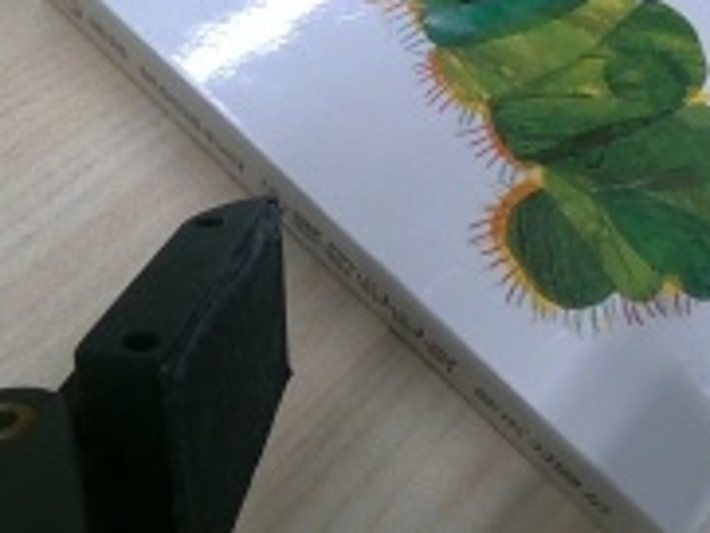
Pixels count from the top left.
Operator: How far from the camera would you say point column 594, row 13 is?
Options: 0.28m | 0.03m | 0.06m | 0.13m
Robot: 0.13m
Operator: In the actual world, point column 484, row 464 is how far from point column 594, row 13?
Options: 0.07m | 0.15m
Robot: 0.07m
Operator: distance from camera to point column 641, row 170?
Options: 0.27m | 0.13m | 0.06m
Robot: 0.13m
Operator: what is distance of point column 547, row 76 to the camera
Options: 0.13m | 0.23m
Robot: 0.13m
